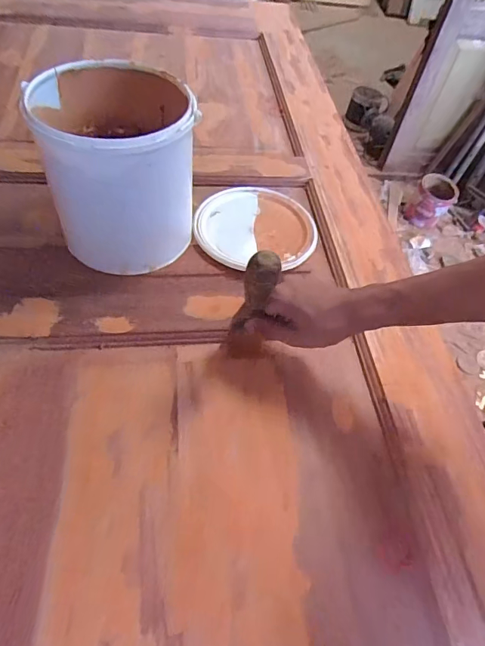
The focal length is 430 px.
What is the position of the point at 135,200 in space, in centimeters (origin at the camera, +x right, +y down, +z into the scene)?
(-12.1, -13.9, 49.0)

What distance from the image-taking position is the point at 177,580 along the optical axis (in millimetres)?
381

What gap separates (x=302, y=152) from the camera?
2.514 ft

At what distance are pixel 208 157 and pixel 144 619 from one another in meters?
0.65

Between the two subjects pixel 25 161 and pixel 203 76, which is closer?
pixel 25 161

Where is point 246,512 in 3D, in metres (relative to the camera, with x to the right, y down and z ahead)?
(0.004, 0.184, 0.421)

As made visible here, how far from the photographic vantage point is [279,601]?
0.38 m

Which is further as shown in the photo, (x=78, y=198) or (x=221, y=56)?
(x=221, y=56)

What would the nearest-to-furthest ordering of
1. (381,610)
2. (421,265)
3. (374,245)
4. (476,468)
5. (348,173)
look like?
1. (381,610)
2. (476,468)
3. (374,245)
4. (348,173)
5. (421,265)

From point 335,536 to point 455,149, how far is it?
2.33 metres

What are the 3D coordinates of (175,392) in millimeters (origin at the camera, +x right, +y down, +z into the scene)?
(-74, 77, 483)

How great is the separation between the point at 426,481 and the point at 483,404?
1309 millimetres

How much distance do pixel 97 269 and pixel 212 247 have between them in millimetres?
154

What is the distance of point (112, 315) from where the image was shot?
0.52m

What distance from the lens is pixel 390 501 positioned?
1.429 ft

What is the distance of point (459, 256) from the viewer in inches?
79.45

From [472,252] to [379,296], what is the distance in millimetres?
1915

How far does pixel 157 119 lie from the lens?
1.872 ft

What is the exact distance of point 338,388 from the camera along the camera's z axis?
1.636ft

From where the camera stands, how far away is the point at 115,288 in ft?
1.82

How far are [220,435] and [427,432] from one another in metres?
0.22

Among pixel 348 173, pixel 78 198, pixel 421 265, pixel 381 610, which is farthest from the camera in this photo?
pixel 421 265

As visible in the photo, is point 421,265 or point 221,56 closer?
point 221,56
